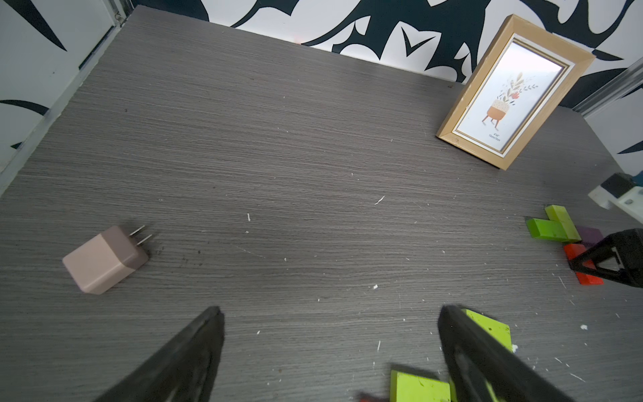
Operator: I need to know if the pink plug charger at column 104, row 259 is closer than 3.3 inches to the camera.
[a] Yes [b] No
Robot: [b] No
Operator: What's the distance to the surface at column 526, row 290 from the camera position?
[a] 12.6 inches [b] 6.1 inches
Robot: [a] 12.6 inches
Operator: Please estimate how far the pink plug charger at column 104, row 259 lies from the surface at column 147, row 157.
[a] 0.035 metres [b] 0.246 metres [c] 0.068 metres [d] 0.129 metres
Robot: [d] 0.129 metres
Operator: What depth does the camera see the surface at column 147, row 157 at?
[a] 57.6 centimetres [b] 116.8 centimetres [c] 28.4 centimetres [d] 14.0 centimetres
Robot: [c] 28.4 centimetres
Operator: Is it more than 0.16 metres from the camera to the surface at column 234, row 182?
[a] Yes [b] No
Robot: [a] Yes
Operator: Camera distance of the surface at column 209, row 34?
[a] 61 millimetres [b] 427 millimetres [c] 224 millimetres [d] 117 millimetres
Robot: [b] 427 millimetres
